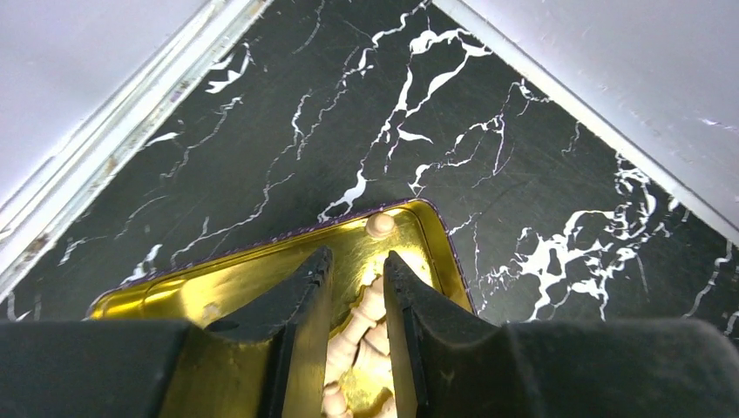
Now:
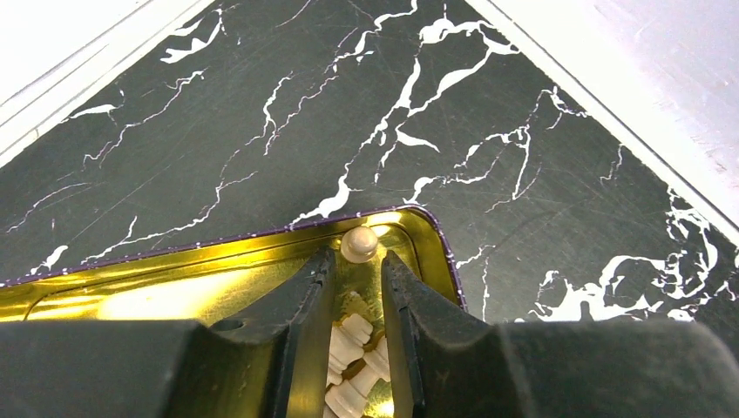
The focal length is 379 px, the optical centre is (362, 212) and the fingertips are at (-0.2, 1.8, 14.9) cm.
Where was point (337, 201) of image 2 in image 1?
[357, 190]
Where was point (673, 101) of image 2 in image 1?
[617, 84]
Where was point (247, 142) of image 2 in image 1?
[282, 151]
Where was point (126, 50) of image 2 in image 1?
[177, 85]
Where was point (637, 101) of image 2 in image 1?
[590, 84]
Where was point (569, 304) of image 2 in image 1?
[540, 251]
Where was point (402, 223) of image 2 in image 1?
[409, 206]
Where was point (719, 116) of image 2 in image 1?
[650, 95]
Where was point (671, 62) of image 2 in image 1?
[611, 54]
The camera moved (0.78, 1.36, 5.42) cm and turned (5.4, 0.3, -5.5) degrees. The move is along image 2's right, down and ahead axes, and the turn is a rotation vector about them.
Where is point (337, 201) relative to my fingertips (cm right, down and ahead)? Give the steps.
In image 1: (357, 190)
Lens distortion: small
Without the rotation = (357, 190) rotated by (-5.4, -0.3, 5.5) degrees = (355, 225)
Shift in y = 225 - 201 = 24 px
Pixels from centre = 225 - 212 = 13 px
Depth = (focal length × move down - pixels from centre × move ahead) / shift = (379 × 1.36 - 13 × 5.42) / 24 = (515.44 - 70.46) / 24 = 444.98 / 24 = 18.5 cm
Right of the camera = (x - centre x) × depth / focal length = (337 - 362) × 18.5 / 379 = -1.2 cm
Down from the camera = (y - centre y) × depth / focal length = (201 - 212) × 18.5 / 379 = -0.5 cm
From the fingertips = (right, down, depth) - fingertips = (-1.2, -0.5, 18.5) - (-0.2, 1.8, 14.9) = (-1.0, -2.3, 3.6) cm
Between the fingers? no
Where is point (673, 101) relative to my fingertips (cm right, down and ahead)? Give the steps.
In image 1: (617, 84)
Lens distortion: small
Without the rotation = (617, 84) rotated by (-5.4, -0.3, 5.5) degrees = (617, 147)
Shift in x = 617 - 673 = -56 px
Pixels from centre = 617 - 362 = 255 px
Depth = (focal length × move right - pixels from centre × move ahead) / shift = (379 × 0.78 - 255 × 5.42) / (-56) = (295.62 - 1382.1) / (-56) = -1086.48 / (-56) = 19.4 cm
Right of the camera ≈ 16.2 cm
Down from the camera ≈ -5.8 cm
From the fingertips = (right, down, depth) - fingertips = (16.2, -5.8, 19.4) - (-0.2, 1.8, 14.9) = (16.4, -7.6, 4.5) cm
Between the fingers? no
